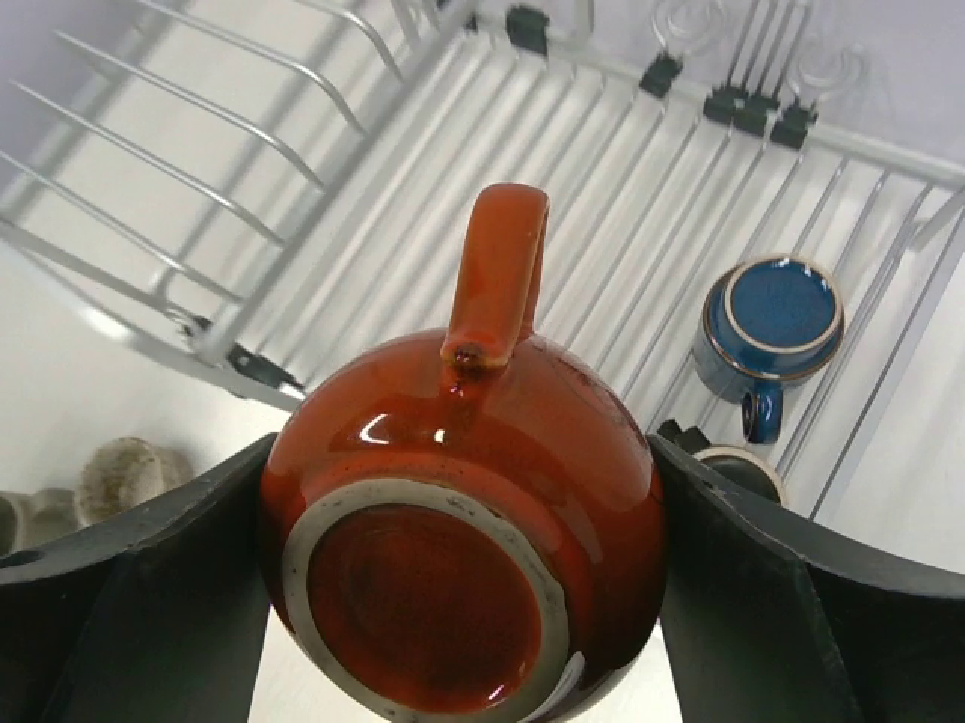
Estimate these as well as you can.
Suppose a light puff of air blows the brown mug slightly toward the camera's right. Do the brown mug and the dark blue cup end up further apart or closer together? closer together
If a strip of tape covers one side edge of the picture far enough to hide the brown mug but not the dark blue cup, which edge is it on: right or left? left
